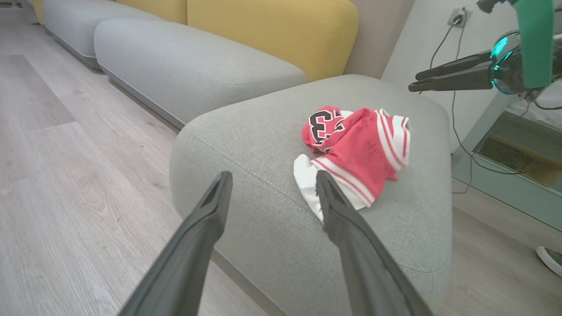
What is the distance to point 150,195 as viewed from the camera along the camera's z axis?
682 millimetres

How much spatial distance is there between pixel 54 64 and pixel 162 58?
1.165 metres

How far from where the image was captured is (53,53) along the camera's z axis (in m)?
1.500

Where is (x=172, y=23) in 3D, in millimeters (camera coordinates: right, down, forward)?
(-655, -780, 1298)

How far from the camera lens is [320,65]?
3.454ft

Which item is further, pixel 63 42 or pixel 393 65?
pixel 63 42

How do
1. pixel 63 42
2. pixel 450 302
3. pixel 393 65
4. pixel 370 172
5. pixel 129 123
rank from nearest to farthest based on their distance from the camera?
pixel 370 172 → pixel 450 302 → pixel 129 123 → pixel 393 65 → pixel 63 42

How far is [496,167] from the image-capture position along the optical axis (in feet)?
3.491

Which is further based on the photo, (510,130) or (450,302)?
(510,130)

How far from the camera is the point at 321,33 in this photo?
99.5cm

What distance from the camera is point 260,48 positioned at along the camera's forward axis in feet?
4.000

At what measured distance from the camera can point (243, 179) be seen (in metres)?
0.364

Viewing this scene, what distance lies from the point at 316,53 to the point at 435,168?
2.588ft

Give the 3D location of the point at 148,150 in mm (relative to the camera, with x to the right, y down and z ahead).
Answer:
(-527, 0, 858)

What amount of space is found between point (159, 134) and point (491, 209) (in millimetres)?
1600

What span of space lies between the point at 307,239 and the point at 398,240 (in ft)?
0.420

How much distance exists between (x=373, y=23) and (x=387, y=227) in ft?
3.730

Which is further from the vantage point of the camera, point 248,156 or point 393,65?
point 393,65

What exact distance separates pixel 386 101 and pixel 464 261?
613 mm

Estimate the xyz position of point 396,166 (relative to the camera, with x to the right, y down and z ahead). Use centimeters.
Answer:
(16.6, 2.3, 30.3)

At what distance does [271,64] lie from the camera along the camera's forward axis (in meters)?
0.947

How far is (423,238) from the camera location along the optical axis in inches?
12.13

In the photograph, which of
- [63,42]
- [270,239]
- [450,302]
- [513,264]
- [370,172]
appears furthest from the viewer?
[63,42]
